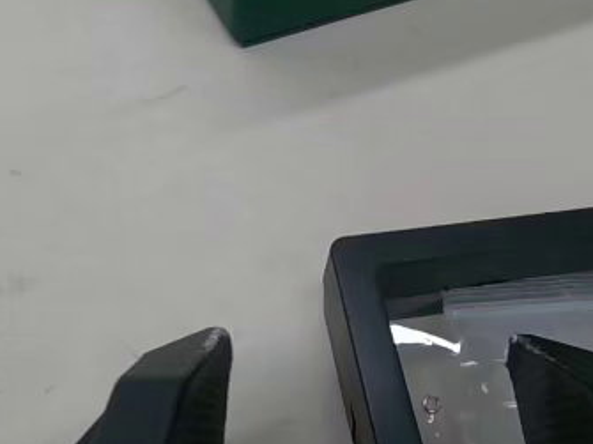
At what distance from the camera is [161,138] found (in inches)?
6.04

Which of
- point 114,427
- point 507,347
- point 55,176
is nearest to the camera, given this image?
point 114,427

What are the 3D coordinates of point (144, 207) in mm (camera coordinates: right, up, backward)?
(-31, 3, -142)

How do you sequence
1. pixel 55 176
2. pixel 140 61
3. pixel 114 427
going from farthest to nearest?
pixel 140 61 → pixel 55 176 → pixel 114 427

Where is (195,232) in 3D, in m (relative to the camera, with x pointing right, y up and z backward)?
(-0.020, -0.002, -0.138)

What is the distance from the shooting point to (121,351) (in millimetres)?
122

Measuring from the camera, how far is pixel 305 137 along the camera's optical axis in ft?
0.51

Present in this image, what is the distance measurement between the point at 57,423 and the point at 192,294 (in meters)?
0.03

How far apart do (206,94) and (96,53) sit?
3.0 cm

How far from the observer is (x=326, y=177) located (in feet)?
0.49

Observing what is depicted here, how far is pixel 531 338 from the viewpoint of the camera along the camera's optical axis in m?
0.11

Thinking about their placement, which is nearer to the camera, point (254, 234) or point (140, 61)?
point (254, 234)

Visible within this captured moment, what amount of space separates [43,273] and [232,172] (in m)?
0.04

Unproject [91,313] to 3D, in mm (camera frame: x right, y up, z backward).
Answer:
(-38, -17, -127)

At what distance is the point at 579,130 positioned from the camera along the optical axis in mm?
160

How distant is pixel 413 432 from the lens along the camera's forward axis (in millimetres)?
93

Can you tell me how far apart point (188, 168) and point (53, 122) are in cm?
3.3

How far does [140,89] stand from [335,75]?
4.5cm

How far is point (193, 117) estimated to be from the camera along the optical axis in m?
0.16

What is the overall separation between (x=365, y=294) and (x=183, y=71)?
8.4cm

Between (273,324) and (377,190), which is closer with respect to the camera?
(273,324)

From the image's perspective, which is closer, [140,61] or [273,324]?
[273,324]

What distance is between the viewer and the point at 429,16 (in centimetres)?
18.1
